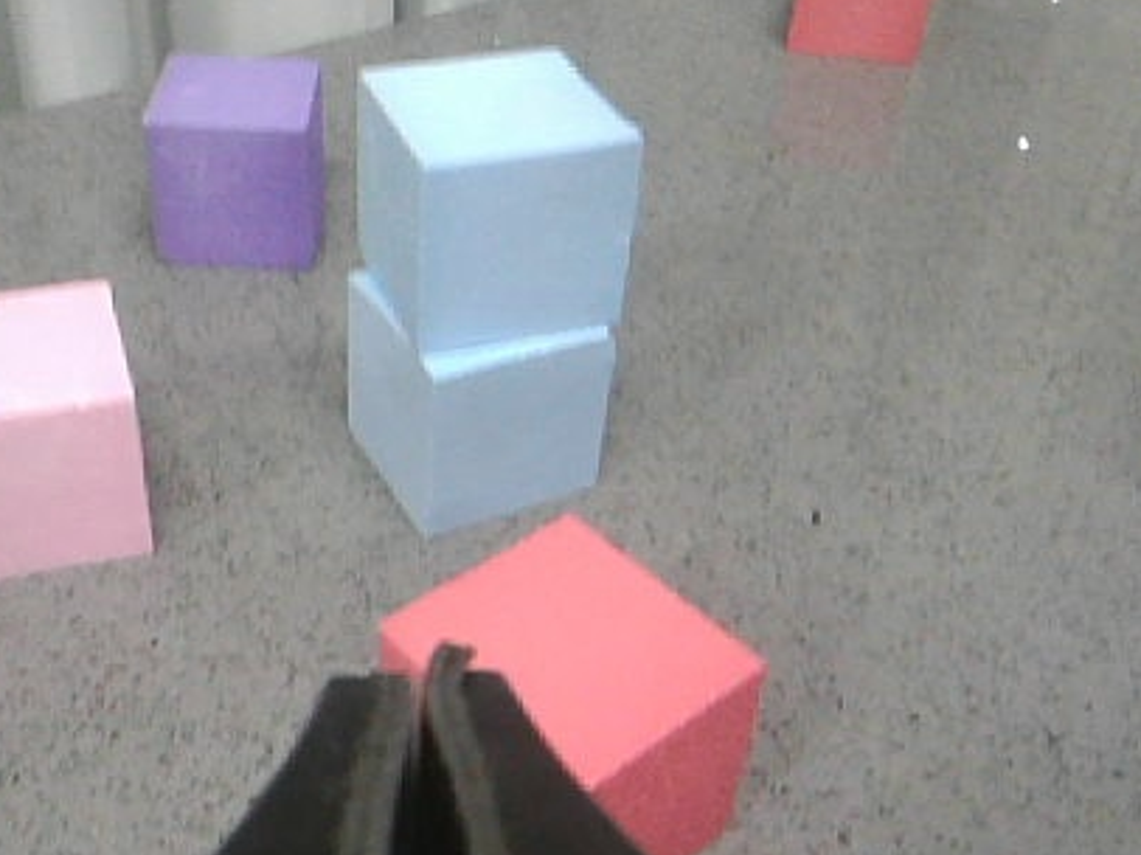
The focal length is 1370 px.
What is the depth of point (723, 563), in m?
0.407
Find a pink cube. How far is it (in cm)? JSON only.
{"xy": [12, 395], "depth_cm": 36.7}
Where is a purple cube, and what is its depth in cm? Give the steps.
Location: (231, 125)
Edge pixels: (234, 57), (234, 265)
Span in pixels = 265 − 57 = 208 px
Actual span ≈ 8.0 cm
Depth = focal length × actual span ÷ span in pixels = 1370 × 8.0 ÷ 208 = 52.7 cm
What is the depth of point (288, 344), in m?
0.490
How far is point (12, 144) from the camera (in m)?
0.603
